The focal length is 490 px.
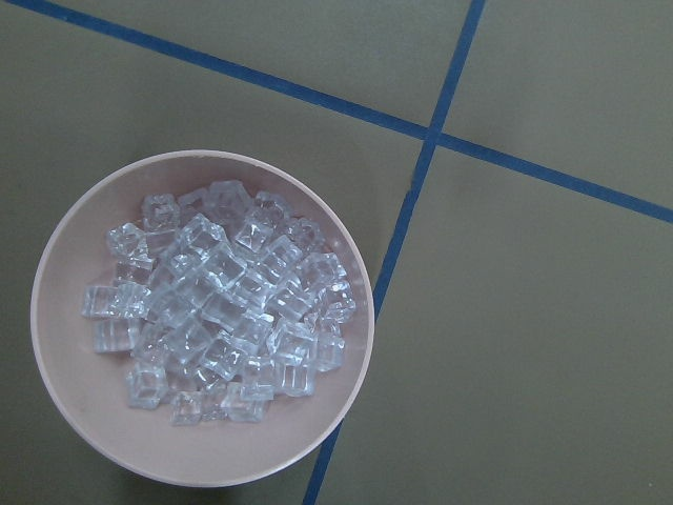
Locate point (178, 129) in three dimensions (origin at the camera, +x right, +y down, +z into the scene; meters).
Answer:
(-0.122, -0.093, 0.372)

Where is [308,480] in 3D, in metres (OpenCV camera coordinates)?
(-0.024, 0.187, 0.396)

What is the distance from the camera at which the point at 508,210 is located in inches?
15.00

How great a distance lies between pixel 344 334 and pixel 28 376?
0.26m

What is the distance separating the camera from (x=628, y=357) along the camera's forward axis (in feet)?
1.28

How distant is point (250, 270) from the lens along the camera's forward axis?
1.071 feet

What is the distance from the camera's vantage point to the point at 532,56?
0.37 metres

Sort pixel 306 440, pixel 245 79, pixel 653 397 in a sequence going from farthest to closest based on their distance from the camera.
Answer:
pixel 653 397
pixel 245 79
pixel 306 440

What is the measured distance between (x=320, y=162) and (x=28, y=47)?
23.6 cm

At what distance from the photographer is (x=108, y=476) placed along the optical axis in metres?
0.39

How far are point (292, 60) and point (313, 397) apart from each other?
0.816ft

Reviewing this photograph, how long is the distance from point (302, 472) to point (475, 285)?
0.21m

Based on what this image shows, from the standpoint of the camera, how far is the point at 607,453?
1.306ft

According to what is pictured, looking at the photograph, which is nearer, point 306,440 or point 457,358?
point 306,440

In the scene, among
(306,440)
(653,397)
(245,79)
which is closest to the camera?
(306,440)

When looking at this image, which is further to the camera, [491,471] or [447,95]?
[491,471]

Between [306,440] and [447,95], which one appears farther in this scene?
[447,95]

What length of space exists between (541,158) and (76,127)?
1.177ft

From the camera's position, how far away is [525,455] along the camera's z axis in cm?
39.7

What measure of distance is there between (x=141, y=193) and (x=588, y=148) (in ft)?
1.08

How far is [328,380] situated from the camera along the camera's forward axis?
334mm

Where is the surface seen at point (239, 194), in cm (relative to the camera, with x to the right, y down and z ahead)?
(-6.7, -3.9, 33.0)

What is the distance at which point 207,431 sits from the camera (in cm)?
33.9
